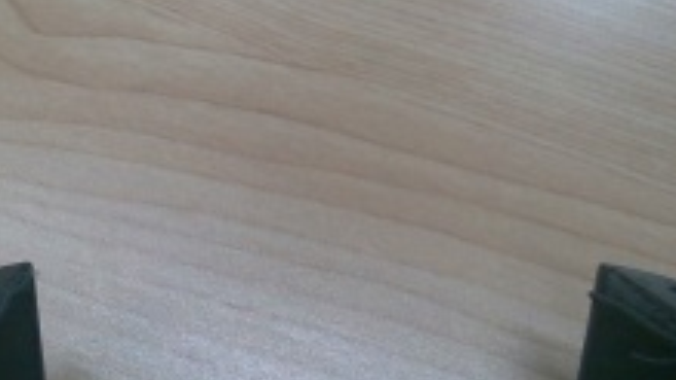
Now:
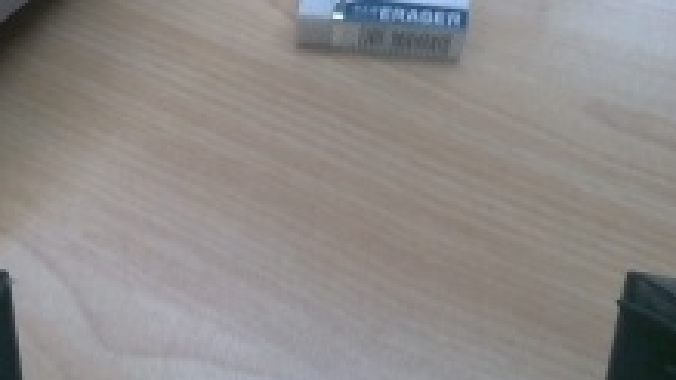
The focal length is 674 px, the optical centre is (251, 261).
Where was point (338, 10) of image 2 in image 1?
out of view
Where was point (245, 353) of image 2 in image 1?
[174, 33]
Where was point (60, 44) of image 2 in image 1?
out of view
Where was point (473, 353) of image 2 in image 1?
[396, 28]
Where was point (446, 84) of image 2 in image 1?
out of view
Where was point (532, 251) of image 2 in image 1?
out of view
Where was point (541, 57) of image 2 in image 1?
out of view
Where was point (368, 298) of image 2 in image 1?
out of view
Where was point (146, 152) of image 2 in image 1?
out of view
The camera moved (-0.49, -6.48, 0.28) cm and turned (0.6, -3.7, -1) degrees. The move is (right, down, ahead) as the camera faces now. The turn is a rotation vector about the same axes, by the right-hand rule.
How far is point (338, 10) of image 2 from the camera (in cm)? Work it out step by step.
Same point in image 1: out of view, so can't triangulate
Estimated depth ≈ 17.1 cm
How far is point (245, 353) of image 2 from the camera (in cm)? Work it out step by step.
Same point in image 1: (174, 33)
Lens distortion: small
Without the rotation = (174, 33) rotated by (-0.6, 3.7, 1) degrees = (222, 41)
Shift in y = 41 − 353 = -312 px
Pixels from centre = 41 − 261 = -220 px
Depth = (focal length × move down − pixels from centre × move ahead) ÷ shift = (674 × (-6.48) − (-220) × 0.28) ÷ (-312) = (-4367.52 − (-61.6)) ÷ (-312) = -4305.92 ÷ (-312) = 13.8 cm
